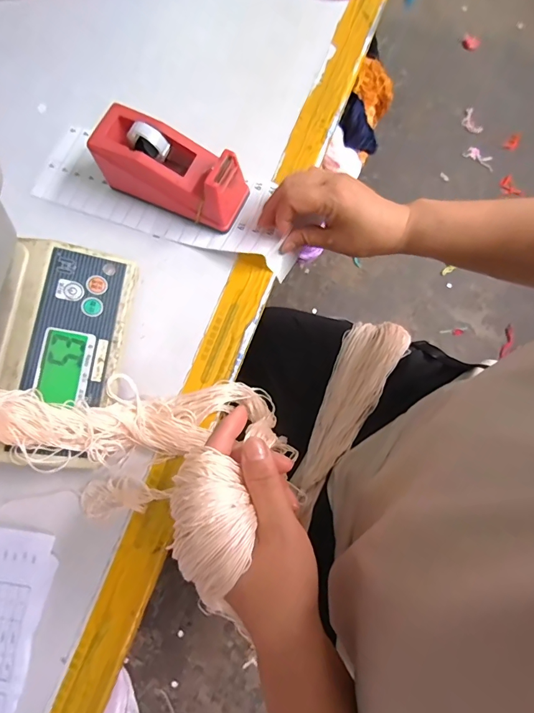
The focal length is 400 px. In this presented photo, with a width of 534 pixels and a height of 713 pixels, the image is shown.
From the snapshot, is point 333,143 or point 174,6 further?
point 333,143

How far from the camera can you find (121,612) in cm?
35.1

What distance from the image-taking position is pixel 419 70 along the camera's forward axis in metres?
1.320

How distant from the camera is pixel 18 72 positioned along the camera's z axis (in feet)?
1.688

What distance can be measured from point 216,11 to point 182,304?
40.1 centimetres

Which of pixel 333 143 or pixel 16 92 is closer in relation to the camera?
pixel 16 92

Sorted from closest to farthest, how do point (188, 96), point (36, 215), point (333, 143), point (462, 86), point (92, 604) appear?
1. point (92, 604)
2. point (36, 215)
3. point (188, 96)
4. point (333, 143)
5. point (462, 86)

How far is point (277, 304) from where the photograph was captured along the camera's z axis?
3.747 feet

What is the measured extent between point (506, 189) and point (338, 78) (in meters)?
1.012

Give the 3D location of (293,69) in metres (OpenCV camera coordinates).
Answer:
(0.032, -0.351, 0.494)

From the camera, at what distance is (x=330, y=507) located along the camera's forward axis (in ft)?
1.500

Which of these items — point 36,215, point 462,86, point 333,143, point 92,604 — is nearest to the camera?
point 92,604

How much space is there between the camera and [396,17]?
4.272 ft

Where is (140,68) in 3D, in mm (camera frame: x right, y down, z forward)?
(-158, -361, 507)

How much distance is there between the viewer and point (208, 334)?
0.410 metres

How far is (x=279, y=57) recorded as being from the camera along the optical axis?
50.0 cm

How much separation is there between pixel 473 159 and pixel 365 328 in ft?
3.272

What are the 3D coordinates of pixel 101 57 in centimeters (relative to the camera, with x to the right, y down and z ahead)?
(-21.2, -38.3, 51.8)

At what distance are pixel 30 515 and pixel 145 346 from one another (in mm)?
186

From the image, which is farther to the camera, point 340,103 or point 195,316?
point 340,103

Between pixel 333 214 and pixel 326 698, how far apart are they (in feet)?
1.189

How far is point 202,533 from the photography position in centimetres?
23.0

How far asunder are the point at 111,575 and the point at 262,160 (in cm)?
44.9
